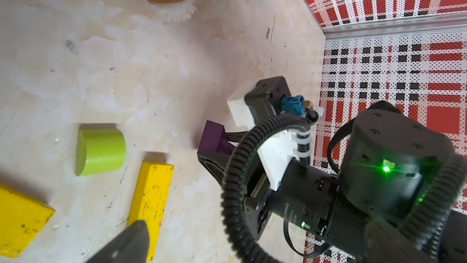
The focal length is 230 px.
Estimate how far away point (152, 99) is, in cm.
22.9
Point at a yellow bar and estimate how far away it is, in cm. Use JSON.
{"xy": [152, 195], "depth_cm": 22.1}
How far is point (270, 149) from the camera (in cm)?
19.1
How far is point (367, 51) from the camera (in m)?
0.73
